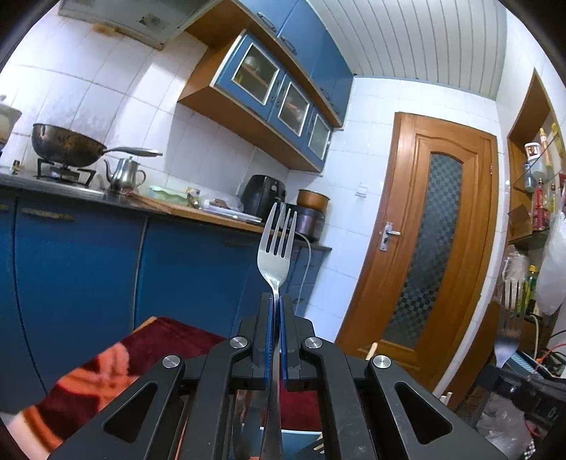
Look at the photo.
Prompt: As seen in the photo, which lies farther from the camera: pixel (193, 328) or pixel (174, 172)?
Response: Pixel (174, 172)

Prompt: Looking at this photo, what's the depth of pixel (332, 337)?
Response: Around 143.9 cm

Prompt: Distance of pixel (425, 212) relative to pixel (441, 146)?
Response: Around 50.2 cm

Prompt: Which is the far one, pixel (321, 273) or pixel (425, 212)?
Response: Pixel (321, 273)

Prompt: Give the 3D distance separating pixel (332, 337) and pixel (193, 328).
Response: Around 129.7 cm

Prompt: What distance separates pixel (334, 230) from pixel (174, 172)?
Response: Around 111.0 cm

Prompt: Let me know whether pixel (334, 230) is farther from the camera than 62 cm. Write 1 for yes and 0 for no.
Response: 1

